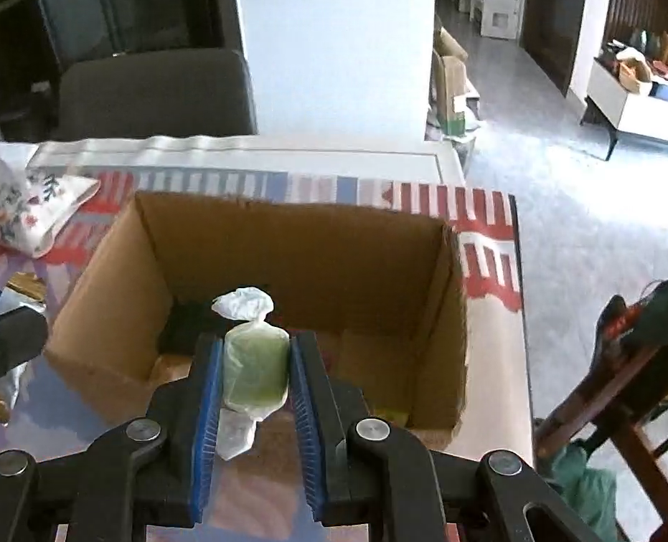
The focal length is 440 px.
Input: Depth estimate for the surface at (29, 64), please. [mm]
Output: The depth is 1927mm.
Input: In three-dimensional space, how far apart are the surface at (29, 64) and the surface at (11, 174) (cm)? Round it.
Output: Close to 229cm.
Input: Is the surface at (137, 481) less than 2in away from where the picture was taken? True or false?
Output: False
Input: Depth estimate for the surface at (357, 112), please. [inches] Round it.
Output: Estimated at 55in.
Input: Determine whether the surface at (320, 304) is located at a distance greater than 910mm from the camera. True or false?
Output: False
